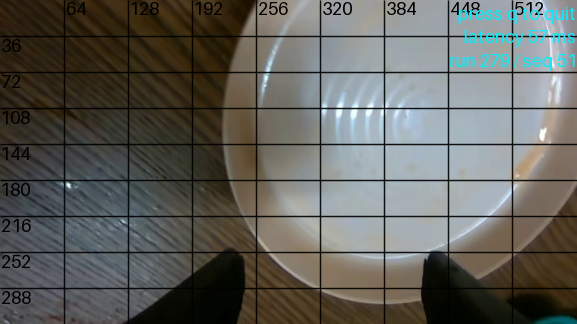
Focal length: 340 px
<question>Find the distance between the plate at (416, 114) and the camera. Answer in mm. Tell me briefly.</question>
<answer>163 mm.</answer>
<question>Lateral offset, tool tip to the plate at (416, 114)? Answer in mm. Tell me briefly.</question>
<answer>It comes to 41 mm to the right.</answer>
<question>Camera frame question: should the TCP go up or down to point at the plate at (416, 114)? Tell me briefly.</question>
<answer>Go up.</answer>
